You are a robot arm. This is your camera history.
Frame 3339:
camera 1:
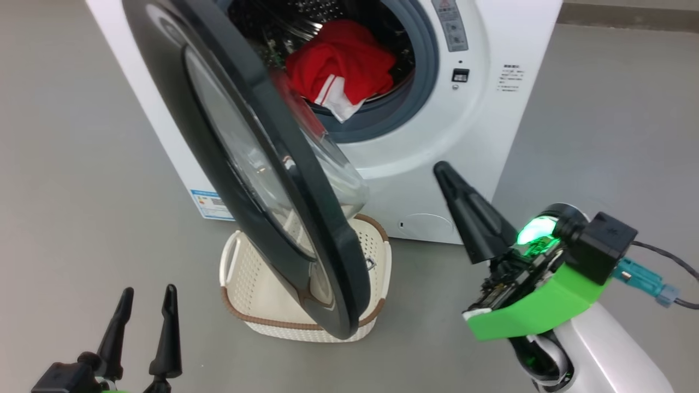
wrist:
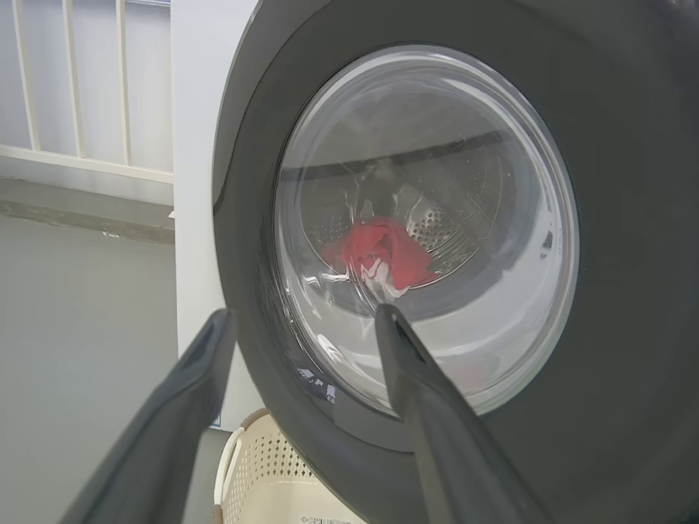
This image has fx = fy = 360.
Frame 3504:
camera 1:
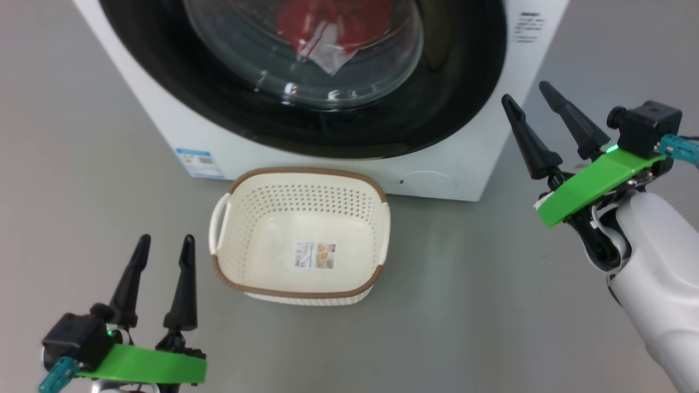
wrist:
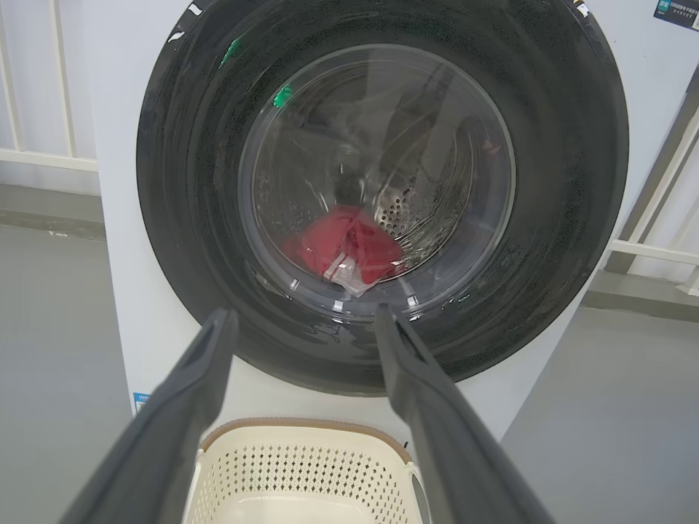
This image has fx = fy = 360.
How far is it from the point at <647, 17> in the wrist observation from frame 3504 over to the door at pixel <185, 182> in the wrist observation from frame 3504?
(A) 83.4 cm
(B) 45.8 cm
(B) 45.8 cm

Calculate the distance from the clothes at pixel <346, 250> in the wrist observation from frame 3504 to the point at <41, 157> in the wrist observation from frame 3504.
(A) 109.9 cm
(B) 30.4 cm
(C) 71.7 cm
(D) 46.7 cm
(A) 109.9 cm

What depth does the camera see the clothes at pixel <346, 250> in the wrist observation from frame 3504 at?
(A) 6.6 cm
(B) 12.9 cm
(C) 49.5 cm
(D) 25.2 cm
(C) 49.5 cm

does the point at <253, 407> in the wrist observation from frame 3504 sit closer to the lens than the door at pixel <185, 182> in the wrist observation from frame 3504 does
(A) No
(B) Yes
(A) No

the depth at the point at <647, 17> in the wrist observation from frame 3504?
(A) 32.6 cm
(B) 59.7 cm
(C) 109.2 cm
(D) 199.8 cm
(A) 32.6 cm

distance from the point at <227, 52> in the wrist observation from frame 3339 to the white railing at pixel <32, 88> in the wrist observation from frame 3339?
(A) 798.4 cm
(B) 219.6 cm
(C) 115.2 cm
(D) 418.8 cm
(C) 115.2 cm

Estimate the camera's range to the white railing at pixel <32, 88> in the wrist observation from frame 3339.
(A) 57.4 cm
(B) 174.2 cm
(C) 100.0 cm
(C) 100.0 cm

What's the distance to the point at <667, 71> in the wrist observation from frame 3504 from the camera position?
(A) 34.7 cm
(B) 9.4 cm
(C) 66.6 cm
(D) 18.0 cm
(A) 34.7 cm

